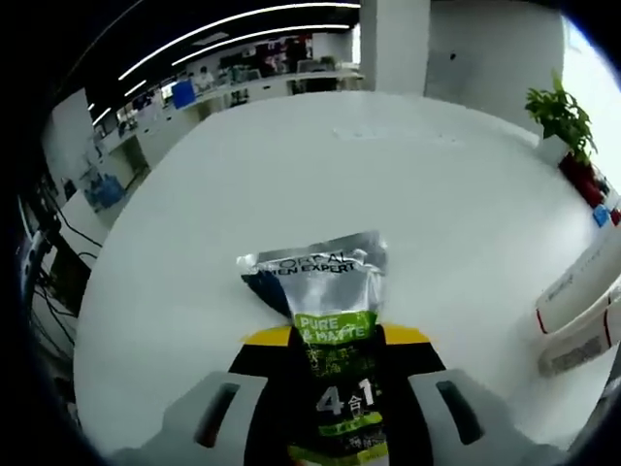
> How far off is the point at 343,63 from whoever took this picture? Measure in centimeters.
323.4 cm
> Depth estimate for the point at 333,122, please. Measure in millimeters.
397 mm
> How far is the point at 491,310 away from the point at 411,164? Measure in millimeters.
223 mm
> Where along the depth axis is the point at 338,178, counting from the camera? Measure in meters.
0.245 m
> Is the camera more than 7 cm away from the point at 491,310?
Yes
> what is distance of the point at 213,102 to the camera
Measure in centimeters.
210.1 cm
